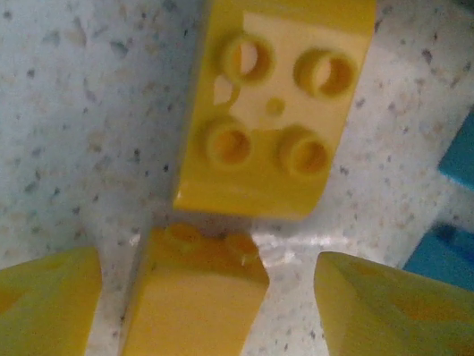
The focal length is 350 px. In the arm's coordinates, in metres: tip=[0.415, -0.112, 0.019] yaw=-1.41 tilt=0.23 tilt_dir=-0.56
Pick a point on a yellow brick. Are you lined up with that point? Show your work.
Yellow brick: pixel (198, 298)
Where the gripper would land: (206, 268)
Offset right in the image ~ -0.003 m
Offset up in the image ~ -0.002 m
Image right, in the arm's axes = (cos(yaw), sin(yaw)) = (cos(-1.41), sin(-1.41)) = (0.160, -0.987)
Image up, in the arm's axes = (-sin(yaw), cos(yaw)) = (0.987, 0.160)
Move = offset right * image right + offset up * image up = -0.003 * (0.160, -0.987) + (-0.002) * (0.987, 0.160) = (-0.002, 0.003) m
New position = tip + move = (0.415, -0.112) + (-0.002, 0.003) = (0.413, -0.109) m
Length of the move = sqrt((-0.002)**2 + 0.003**2) = 0.004 m
Lined up (within 0.02 m)? 0.004 < 0.02, so yes
